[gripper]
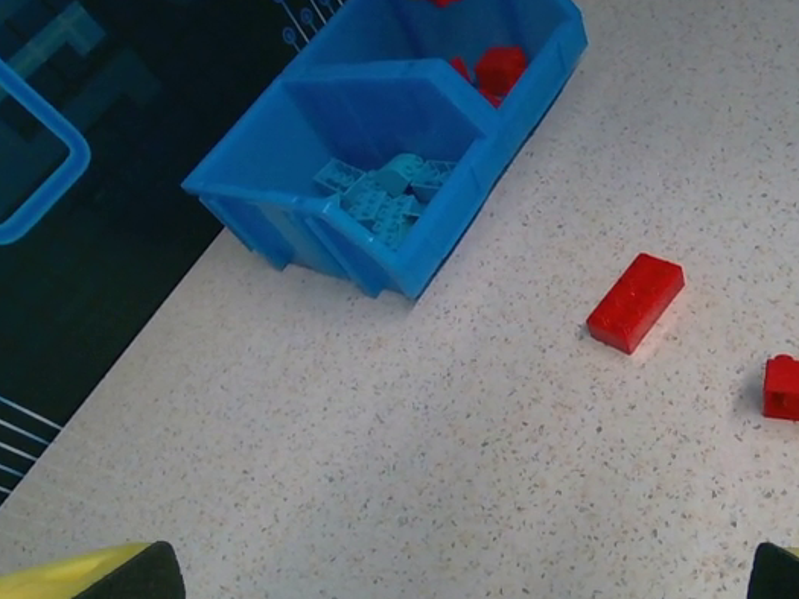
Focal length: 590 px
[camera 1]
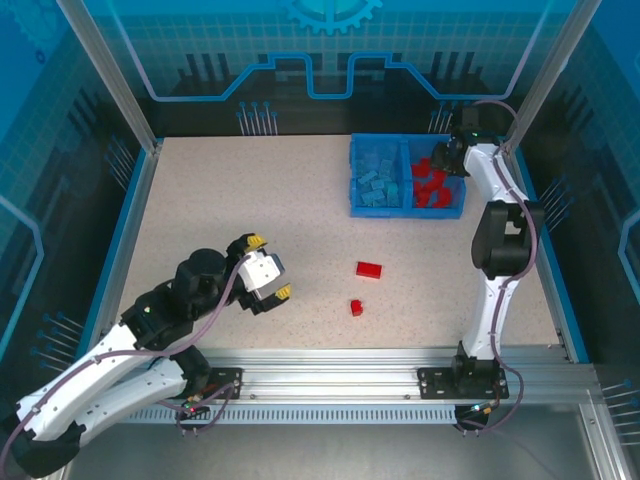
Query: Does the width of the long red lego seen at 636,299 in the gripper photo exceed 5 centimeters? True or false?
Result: False
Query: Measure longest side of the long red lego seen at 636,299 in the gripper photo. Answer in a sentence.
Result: The span of the long red lego seen at 636,299 in the gripper photo along its longest direction is 6.6 centimeters.
